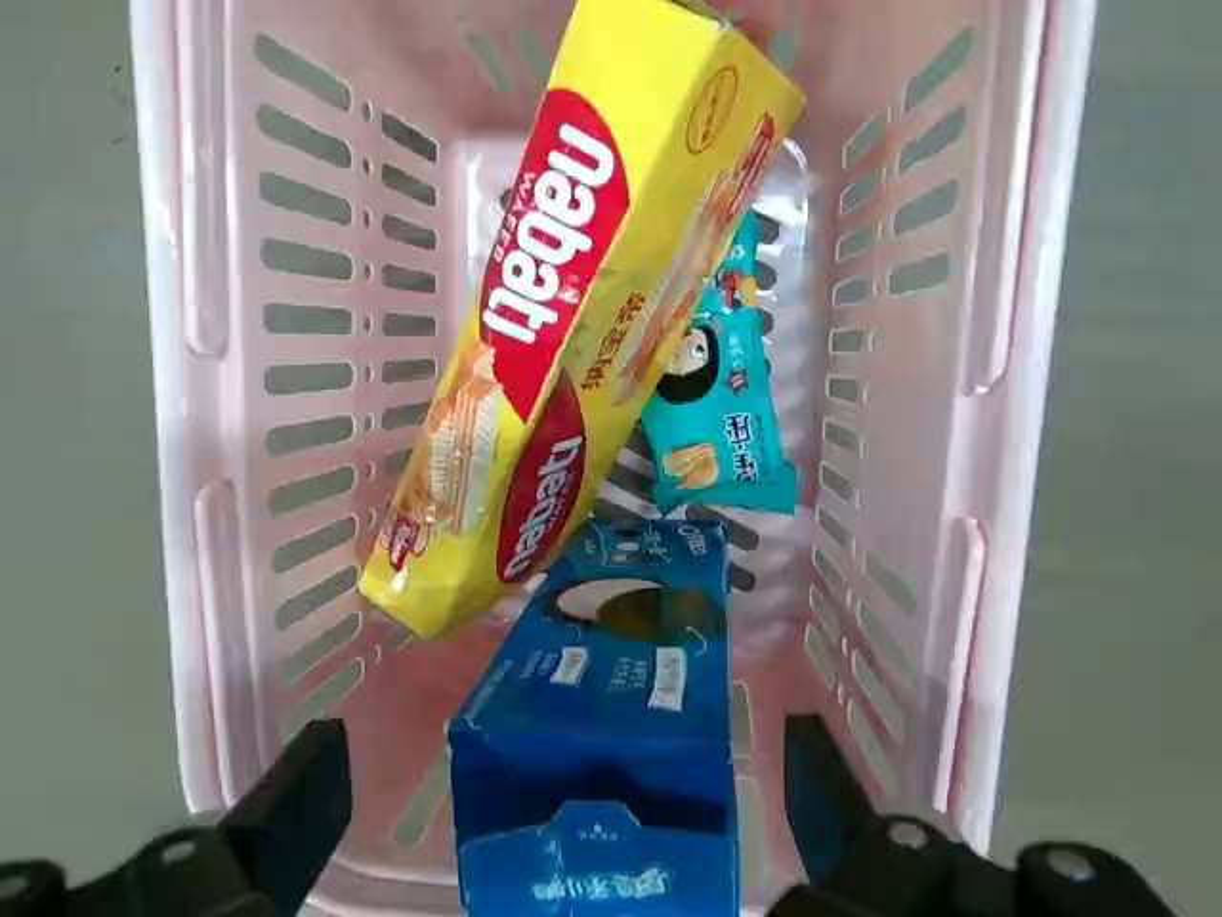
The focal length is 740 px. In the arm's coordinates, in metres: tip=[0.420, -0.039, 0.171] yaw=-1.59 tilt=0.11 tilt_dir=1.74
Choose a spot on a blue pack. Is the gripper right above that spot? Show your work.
Blue pack: at (592, 759)
Going straight down, the gripper lands at: (572, 720)
Error right in the image ≈ 0.005 m
Error up in the image ≈ -0.004 m
Image right, in the arm's axes = (cos(yaw), sin(yaw)) = (cos(-1.59), sin(-1.59)) = (-0.019, -1.000)
Image up, in the arm's axes = (-sin(yaw), cos(yaw)) = (1.000, -0.019)
Move = error right · image right + error up · image up = 0.005 · (-0.019, -1.000) + (-0.004) · (1.000, -0.019) = (-0.004, -0.005) m
Goal = tip + move = (0.420, -0.039) + (-0.004, -0.005) = (0.416, -0.044) m
Length of the move = √((-0.004)² + (-0.005)²) = 0.006 m
Lined up (within 0.02 m)? 0.006 < 0.02, so yes
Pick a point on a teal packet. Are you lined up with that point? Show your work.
Teal packet: at (711, 411)
Going straight down, the gripper lands at: (572, 720)
Error right in the image ≈ 0.030 m
Error up in the image ≈ 0.056 m
Image right, in the arm's axes = (cos(yaw), sin(yaw)) = (cos(-1.59), sin(-1.59)) = (-0.019, -1.000)
Image up, in the arm's axes = (-sin(yaw), cos(yaw)) = (1.000, -0.019)
Move = error right · image right + error up · image up = 0.030 · (-0.019, -1.000) + 0.056 · (1.000, -0.019) = (0.055, -0.031) m
Goal = tip + move = (0.420, -0.039) + (0.055, -0.031) = (0.475, -0.070) m
Length of the move = √(0.055² + (-0.031)²) = 0.063 m
Lined up (within 0.02 m)? 0.063 ≥ 0.02, so no
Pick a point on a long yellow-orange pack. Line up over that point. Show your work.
Long yellow-orange pack: at (663, 115)
Going straight down, the gripper lands at: (572, 720)
Error right in the image ≈ 0.016 m
Error up in the image ≈ 0.132 m
Image right, in the arm's axes = (cos(yaw), sin(yaw)) = (cos(-1.59), sin(-1.59)) = (-0.019, -1.000)
Image up, in the arm's axes = (-sin(yaw), cos(yaw)) = (1.000, -0.019)
Move = error right · image right + error up · image up = 0.016 · (-0.019, -1.000) + 0.132 · (1.000, -0.019) = (0.132, -0.019) m
Goal = tip + move = (0.420, -0.039) + (0.132, -0.019) = (0.552, -0.058) m
Length of the move = √(0.132² + (-0.019)²) = 0.133 m
Lined up before the move (within 0.02 m)? 0.133 ≥ 0.02, so no
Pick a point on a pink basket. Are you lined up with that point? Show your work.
Pink basket: at (329, 144)
Going straight down, the gripper lands at: (572, 720)
Error right in the image ≈ -0.084 m
Error up in the image ≈ 0.138 m
Image right, in the arm's axes = (cos(yaw), sin(yaw)) = (cos(-1.59), sin(-1.59)) = (-0.019, -1.000)
Image up, in the arm's axes = (-sin(yaw), cos(yaw)) = (1.000, -0.019)
Move = error right · image right + error up · image up = -0.084 · (-0.019, -1.000) + 0.138 · (1.000, -0.019) = (0.140, 0.081) m
Goal = tip + move = (0.420, -0.039) + (0.140, 0.081) = (0.560, 0.042) m
Length of the move = √(0.140² + 0.081²) = 0.162 m
Lined up (within 0.02 m)? 0.162 ≥ 0.02, so no
